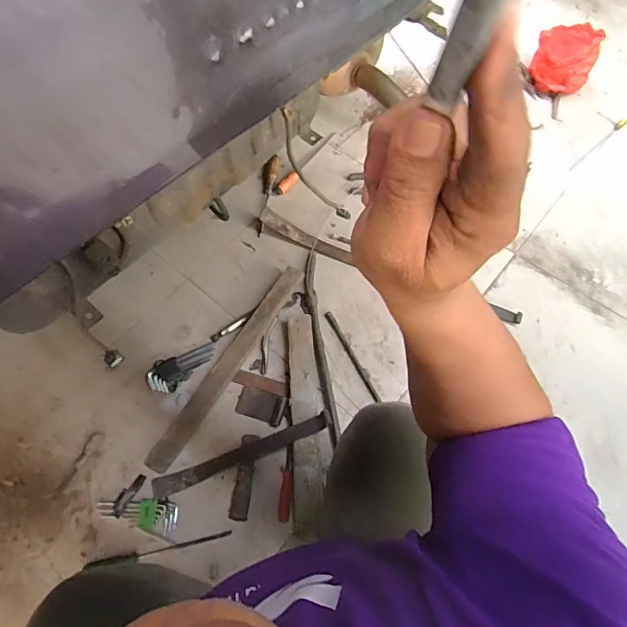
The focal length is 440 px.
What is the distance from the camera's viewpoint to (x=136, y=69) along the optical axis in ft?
0.533

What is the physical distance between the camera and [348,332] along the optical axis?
1.030m

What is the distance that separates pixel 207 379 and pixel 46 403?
1.166 ft

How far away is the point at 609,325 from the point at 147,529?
1084 mm

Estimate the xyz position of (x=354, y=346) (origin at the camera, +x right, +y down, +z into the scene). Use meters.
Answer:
(0.096, 0.076, 1.013)

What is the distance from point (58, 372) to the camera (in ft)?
3.341

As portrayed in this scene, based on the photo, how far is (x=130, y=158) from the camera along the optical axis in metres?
0.177

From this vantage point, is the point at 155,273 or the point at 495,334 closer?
the point at 495,334

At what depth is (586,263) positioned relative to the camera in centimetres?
107.7

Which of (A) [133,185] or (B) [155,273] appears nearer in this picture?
(A) [133,185]

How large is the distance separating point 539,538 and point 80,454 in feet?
2.999

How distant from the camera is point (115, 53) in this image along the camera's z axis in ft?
0.510

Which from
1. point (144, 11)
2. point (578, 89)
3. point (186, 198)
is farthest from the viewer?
point (578, 89)

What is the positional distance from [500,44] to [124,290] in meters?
1.081

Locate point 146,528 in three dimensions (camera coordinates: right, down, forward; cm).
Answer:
(-32.0, 41.3, 84.0)

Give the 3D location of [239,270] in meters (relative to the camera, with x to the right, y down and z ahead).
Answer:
(-0.189, -0.111, 1.112)

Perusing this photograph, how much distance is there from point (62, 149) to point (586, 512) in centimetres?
34.4

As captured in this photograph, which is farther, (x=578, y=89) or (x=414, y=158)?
(x=578, y=89)

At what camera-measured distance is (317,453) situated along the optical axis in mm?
862

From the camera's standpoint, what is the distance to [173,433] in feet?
3.041

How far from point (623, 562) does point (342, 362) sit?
2.504ft

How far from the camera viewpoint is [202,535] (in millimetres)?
837

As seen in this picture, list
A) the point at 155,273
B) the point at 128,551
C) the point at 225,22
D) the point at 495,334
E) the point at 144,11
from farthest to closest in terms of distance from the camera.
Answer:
the point at 155,273 → the point at 128,551 → the point at 495,334 → the point at 225,22 → the point at 144,11
